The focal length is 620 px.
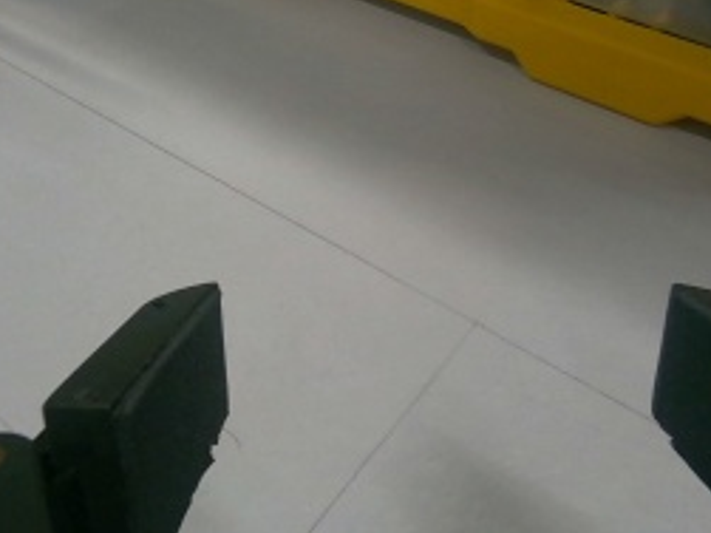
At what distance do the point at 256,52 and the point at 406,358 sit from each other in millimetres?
153

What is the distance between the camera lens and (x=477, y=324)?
0.161 metres

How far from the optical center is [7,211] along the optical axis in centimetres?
20.0

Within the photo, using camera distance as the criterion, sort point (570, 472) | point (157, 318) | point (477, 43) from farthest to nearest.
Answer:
point (477, 43) > point (570, 472) > point (157, 318)

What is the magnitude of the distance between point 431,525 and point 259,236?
0.098 m

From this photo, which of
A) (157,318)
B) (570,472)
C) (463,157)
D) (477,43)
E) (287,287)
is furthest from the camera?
(477,43)

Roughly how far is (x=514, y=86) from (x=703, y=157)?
0.070 m

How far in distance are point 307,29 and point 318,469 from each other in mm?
188

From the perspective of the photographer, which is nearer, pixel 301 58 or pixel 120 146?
pixel 120 146

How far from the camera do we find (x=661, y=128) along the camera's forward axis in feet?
0.674

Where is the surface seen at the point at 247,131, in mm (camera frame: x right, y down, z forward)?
(-37, -47, 219)

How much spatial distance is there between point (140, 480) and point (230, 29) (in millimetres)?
230

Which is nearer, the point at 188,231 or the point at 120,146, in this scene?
the point at 188,231

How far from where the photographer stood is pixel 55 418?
6.8 cm

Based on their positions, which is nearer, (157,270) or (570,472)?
(570,472)

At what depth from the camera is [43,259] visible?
0.186 m

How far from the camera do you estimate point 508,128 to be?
211 mm

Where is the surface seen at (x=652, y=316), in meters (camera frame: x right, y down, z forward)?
(0.079, 0.013, 0.159)

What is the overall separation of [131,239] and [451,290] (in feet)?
0.320

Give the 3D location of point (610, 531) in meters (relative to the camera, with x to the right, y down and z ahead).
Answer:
(0.054, 0.056, 0.125)

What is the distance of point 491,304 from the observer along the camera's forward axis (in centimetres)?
16.5

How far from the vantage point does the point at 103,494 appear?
0.225 ft

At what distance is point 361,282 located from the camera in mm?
173
